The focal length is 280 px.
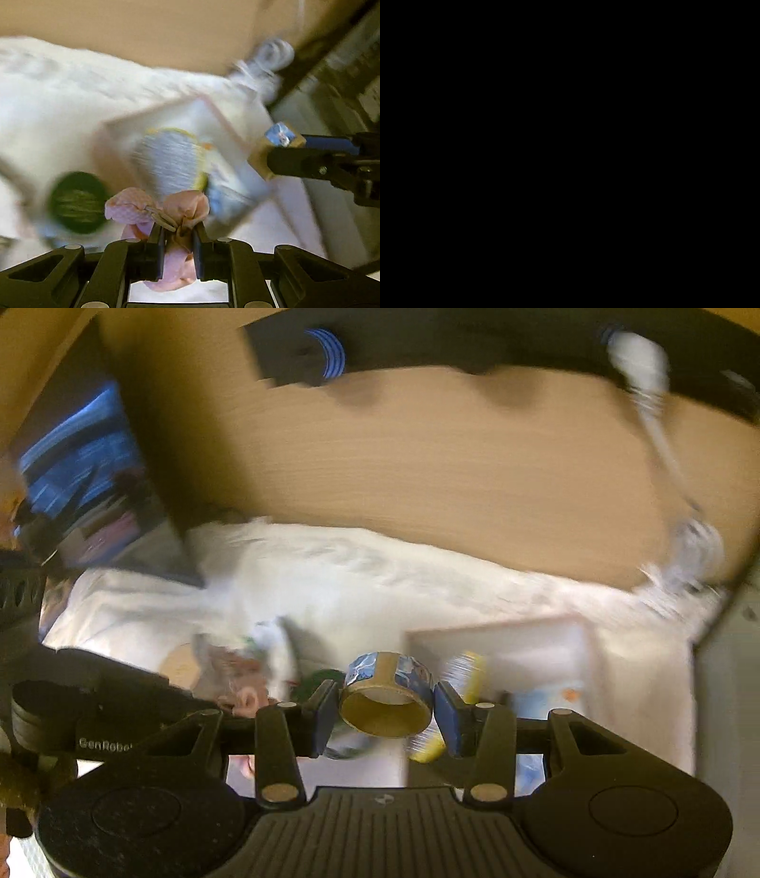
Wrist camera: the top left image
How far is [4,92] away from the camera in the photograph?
274 mm

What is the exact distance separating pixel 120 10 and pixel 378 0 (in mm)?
398

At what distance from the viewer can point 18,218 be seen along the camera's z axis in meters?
0.266

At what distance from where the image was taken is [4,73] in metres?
0.268

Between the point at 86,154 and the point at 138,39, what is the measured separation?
0.180 meters

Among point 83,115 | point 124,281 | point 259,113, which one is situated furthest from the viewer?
point 259,113

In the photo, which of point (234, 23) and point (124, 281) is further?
point (234, 23)

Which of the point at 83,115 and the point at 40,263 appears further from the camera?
the point at 83,115

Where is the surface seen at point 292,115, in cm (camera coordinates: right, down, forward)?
(19.9, -7.5, 50.9)

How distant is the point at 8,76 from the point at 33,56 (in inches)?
1.56

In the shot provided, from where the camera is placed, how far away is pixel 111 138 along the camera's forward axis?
36.3cm

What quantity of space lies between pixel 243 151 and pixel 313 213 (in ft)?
0.625

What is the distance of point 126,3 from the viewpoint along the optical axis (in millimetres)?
315

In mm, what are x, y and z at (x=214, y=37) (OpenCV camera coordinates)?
(40, -185, 411)

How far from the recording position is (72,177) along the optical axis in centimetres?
24.5

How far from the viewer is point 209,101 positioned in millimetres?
437

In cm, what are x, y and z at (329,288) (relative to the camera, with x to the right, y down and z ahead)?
(4.0, 3.7, 6.4)

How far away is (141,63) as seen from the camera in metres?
0.408

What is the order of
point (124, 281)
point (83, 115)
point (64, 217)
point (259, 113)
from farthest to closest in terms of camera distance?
1. point (259, 113)
2. point (83, 115)
3. point (64, 217)
4. point (124, 281)

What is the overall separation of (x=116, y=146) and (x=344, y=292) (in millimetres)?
339

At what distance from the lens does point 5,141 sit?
28.9cm

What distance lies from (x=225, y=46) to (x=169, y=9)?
13.0 cm
